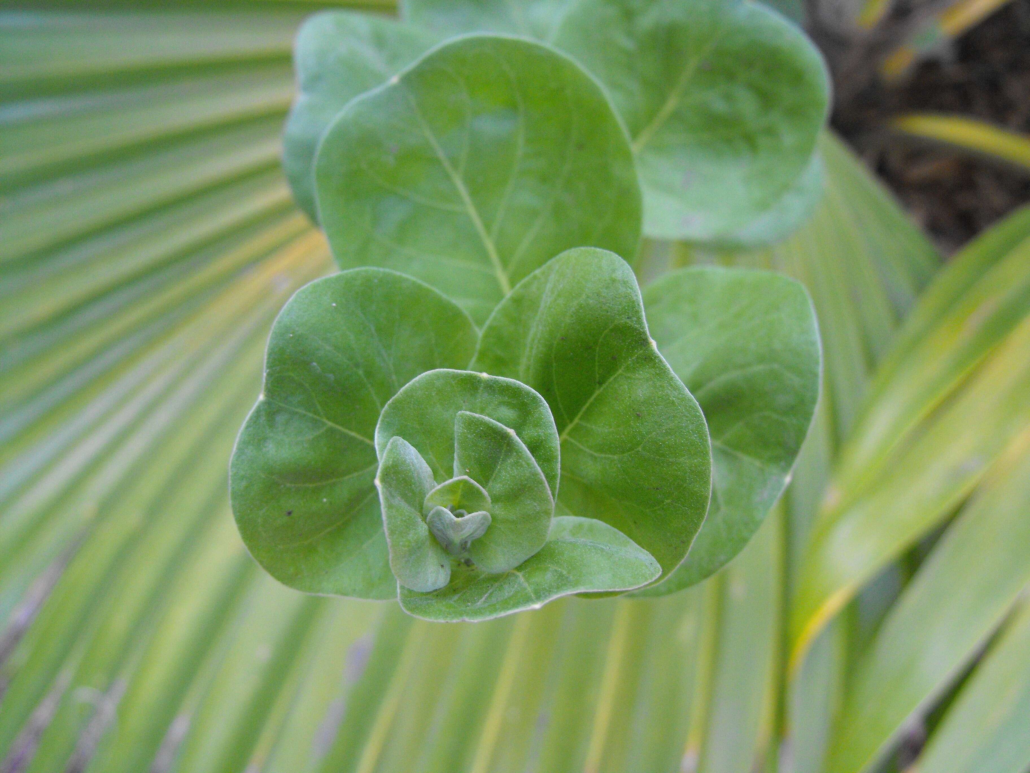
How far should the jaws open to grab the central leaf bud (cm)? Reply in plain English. That'd be about 3.4 cm.
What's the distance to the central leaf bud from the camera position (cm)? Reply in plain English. The central leaf bud sits about 15.7 cm away.
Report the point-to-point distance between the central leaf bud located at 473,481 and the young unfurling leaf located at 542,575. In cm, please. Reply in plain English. Looks like 2.2 cm.
